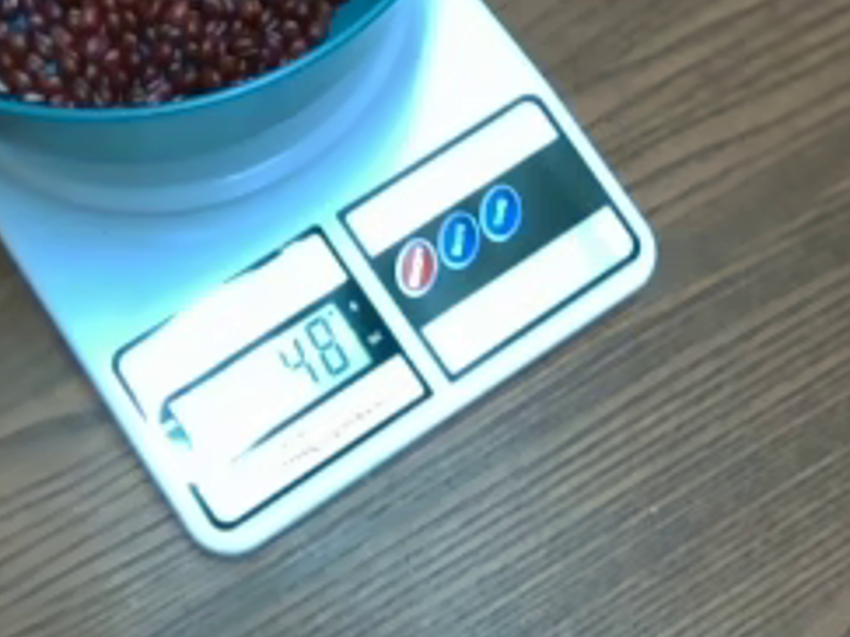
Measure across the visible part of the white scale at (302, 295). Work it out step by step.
Physical size ≈ 15.3 cm
Opposite edges: (66, 338), (517, 43)
Size in the image = √((517 - 66)² + (338 - 43)²) = 539 px
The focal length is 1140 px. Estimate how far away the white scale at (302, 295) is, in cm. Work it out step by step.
Depth = focal length × physical size / size in the image = 1140 × 15.3 / 539 = 32.4 cm
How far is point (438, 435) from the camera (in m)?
0.32
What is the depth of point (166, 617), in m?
0.31
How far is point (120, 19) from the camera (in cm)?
30.3
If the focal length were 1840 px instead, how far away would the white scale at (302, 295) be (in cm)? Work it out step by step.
Depth = focal length × physical size / size in the image = 1840 × 15.3 / 539 = 52.2 cm
